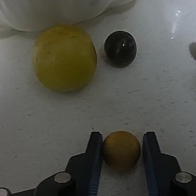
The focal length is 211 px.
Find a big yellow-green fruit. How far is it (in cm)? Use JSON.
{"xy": [65, 58], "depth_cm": 13.2}
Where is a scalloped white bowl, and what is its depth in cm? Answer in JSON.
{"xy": [56, 13], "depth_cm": 15.6}
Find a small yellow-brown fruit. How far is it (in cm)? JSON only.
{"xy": [121, 152], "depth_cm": 10.8}
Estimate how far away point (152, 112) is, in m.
0.145
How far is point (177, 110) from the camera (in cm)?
14.6
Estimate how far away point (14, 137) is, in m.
0.130
